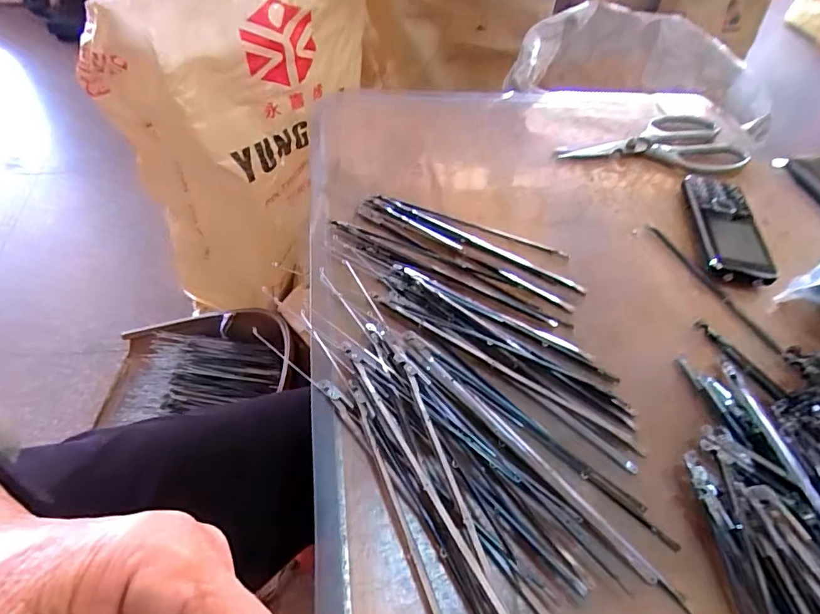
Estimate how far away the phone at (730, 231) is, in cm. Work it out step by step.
Edge pixels: (700, 175), (747, 285)
True size across the line of sight ≈ 10.3 cm
Size in the image = √((747 - 700)² + (285 - 175)²) = 120 px
Focal length ≈ 480 px
Depth = focal length × true size / size in the image = 480 × 10.3 / 120 = 41.2 cm
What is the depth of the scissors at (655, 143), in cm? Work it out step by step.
Edge pixels: (558, 149), (743, 167)
True size across the line of sight ≈ 19.4 cm
Size in the image = √((743 - 558)² + (167 - 149)²) = 186 px
Depth = focal length × true size / size in the image = 480 × 19.4 / 186 = 50.1 cm
